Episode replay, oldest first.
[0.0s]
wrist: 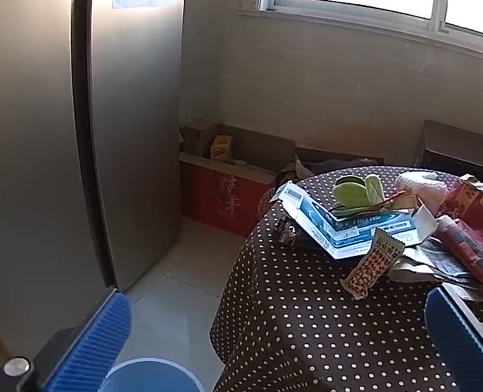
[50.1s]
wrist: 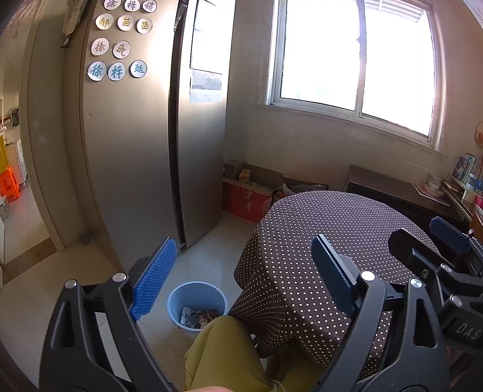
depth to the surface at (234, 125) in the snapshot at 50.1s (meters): 1.689
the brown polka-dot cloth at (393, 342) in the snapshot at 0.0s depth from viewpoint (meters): 0.301
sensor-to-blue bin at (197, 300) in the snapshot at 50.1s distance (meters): 0.839
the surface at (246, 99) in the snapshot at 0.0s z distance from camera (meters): 1.648
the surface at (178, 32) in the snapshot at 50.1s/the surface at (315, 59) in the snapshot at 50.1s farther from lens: surface at (315, 59) in the snapshot at 50.1s
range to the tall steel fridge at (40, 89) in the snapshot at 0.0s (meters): 0.721
